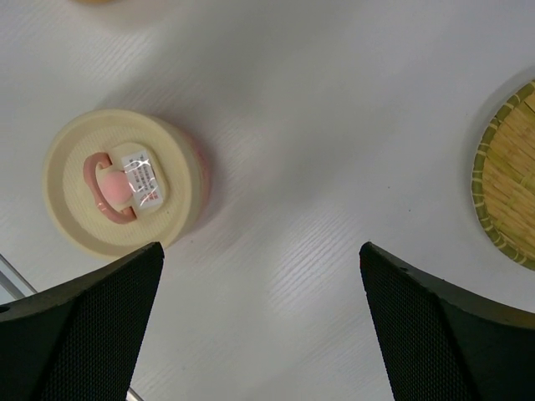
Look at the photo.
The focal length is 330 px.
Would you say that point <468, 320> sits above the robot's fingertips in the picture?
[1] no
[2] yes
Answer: 1
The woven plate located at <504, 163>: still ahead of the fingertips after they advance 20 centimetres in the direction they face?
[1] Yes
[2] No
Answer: 2
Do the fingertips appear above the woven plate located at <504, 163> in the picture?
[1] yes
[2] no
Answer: 2
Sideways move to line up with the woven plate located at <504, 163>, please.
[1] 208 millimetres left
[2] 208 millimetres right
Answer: 2
